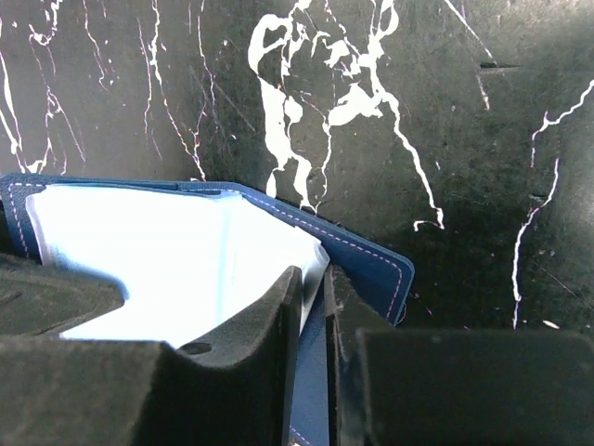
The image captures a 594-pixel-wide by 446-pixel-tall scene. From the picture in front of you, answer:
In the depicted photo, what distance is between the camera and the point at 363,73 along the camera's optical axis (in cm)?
12.2

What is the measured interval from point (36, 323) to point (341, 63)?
14.8cm

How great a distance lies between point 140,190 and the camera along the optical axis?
0.16 metres

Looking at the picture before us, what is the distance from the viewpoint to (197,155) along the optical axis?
0.18 metres

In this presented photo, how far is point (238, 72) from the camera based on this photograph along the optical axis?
0.15 m

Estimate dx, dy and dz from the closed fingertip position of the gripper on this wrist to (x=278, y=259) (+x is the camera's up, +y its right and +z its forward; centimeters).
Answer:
(0.5, -1.3, 1.1)

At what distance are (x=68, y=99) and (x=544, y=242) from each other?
227mm

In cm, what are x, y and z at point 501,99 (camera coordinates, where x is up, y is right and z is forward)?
(3.3, 5.4, 10.2)

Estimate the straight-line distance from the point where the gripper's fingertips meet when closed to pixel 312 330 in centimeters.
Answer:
2.4

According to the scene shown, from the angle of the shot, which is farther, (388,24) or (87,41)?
(87,41)

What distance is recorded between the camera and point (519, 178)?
0.11 m

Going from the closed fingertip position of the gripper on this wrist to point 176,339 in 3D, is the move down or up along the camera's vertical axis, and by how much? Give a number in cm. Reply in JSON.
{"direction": "down", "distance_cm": 3.5}

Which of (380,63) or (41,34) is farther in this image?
(41,34)

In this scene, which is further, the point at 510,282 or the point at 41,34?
the point at 41,34

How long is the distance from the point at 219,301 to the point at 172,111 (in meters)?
0.08

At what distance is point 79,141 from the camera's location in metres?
0.22

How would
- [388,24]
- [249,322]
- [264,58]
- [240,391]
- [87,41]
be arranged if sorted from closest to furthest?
[240,391], [249,322], [388,24], [264,58], [87,41]

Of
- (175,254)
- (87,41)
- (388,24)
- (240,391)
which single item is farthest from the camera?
(87,41)

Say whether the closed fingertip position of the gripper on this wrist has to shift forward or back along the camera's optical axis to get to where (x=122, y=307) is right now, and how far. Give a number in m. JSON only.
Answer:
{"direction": "forward", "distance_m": 0.026}

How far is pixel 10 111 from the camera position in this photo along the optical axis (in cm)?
25.5

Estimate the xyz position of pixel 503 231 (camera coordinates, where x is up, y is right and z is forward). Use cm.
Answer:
(-0.3, 6.1, 11.3)

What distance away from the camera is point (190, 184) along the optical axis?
6.75 inches

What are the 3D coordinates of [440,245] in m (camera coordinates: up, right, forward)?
(-0.007, 0.046, 0.126)

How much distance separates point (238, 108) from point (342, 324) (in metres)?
0.10

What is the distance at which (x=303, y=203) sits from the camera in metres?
0.15

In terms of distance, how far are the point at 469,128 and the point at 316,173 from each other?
0.06 m

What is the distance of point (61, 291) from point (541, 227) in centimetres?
16.7
